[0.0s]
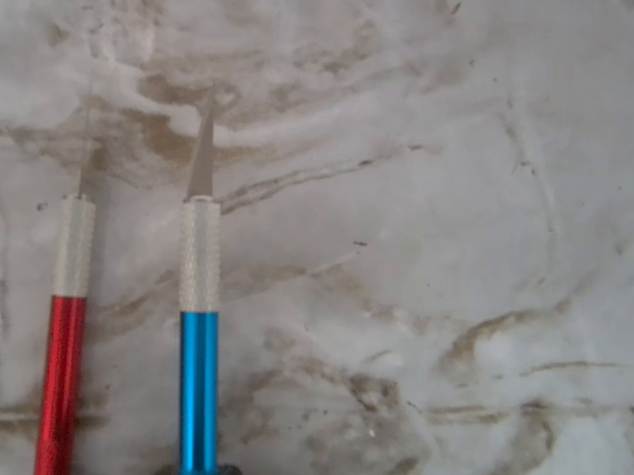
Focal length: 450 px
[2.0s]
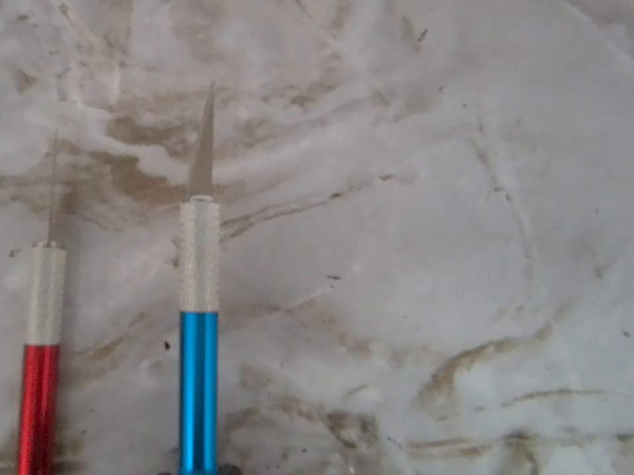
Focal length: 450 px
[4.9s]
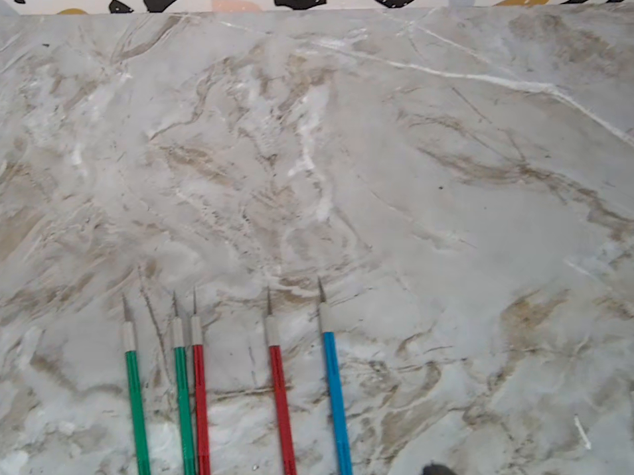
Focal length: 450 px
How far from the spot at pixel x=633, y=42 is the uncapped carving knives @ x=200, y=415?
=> 52.6 cm
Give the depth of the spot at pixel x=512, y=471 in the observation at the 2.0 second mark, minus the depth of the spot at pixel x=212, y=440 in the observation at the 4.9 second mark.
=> -16.7 cm
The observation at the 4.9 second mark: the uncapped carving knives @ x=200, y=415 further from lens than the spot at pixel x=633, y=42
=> nope
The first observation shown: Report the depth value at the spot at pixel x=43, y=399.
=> 8.2 cm
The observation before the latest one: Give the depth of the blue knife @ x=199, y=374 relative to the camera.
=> 8.9 cm
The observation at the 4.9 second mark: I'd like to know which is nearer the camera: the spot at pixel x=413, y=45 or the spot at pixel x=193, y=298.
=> the spot at pixel x=193, y=298
